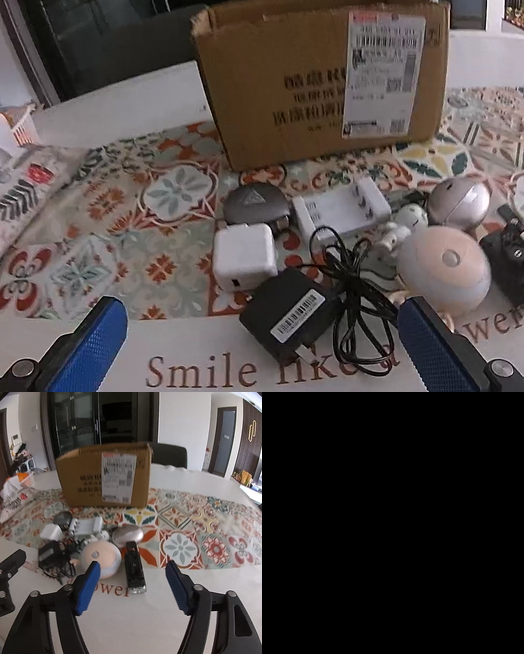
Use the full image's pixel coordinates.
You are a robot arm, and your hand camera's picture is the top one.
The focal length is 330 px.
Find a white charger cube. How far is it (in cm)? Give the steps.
Position in the image: (245, 255)
Endpoints: (239, 225), (248, 290)
Span in the image = sqrt((248 - 239)^2 + (290 - 225)^2) = 66 px
Actual span: about 5.1 cm
Depth = focal length * actual span / span in the image = 330 * 5.1 / 66 = 25.5 cm
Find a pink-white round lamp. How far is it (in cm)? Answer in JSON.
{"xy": [447, 265], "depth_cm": 18.7}
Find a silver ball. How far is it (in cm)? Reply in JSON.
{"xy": [459, 201], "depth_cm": 23.3}
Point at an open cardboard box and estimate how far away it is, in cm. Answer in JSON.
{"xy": [319, 78], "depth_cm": 27.8}
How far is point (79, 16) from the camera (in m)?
1.334
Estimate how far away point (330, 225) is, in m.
0.268
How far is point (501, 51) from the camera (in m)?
0.509
